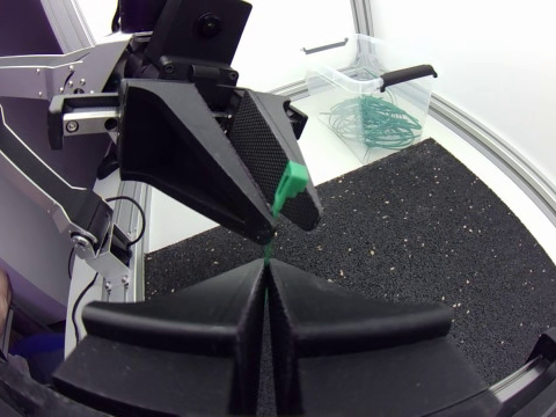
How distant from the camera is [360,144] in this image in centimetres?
43.2

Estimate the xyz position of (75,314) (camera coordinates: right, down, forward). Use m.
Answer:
(-0.390, 0.214, 0.371)

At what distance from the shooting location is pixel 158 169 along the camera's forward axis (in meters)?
0.116

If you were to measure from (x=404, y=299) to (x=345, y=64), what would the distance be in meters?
0.654

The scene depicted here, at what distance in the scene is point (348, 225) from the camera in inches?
14.66

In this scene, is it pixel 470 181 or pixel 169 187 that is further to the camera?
pixel 470 181

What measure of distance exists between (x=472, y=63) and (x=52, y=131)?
24.20 inches

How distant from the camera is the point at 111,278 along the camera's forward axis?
0.364 meters

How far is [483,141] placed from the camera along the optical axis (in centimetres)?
39.2

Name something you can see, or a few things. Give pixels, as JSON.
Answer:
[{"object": "transparent bin", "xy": [317, 81]}]

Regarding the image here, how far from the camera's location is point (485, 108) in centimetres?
38.2

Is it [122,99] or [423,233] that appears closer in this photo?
[122,99]

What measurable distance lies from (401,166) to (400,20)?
39.8 cm

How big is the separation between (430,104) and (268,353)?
59.1 cm

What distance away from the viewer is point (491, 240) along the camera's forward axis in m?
0.285

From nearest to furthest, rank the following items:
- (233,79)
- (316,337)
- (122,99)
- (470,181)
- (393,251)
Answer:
(316,337), (122,99), (233,79), (393,251), (470,181)

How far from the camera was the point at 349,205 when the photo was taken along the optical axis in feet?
1.294

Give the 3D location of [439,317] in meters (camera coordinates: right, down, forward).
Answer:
(0.029, 0.020, 0.039)
